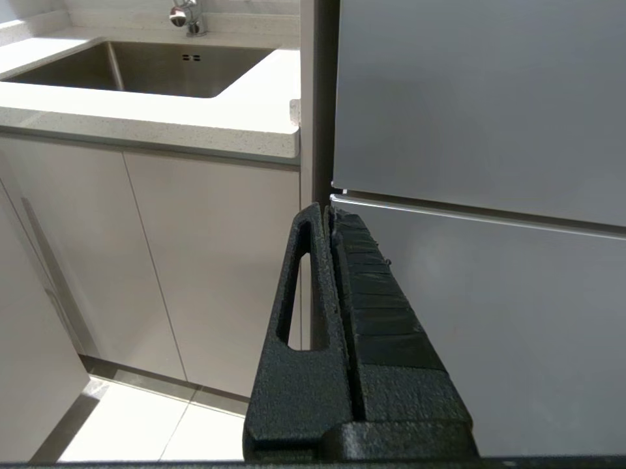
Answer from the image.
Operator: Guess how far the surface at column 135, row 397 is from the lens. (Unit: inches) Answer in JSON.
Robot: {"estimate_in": 46.2}
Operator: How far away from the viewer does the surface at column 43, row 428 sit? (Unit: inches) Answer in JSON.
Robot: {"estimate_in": 38.0}
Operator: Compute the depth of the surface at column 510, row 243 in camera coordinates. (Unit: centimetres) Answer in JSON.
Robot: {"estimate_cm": 54.2}
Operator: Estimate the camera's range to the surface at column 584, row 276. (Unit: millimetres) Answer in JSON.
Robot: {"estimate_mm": 539}
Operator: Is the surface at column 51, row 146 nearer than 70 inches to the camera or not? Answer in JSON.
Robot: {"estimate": true}
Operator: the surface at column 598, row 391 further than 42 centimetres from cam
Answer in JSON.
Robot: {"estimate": true}
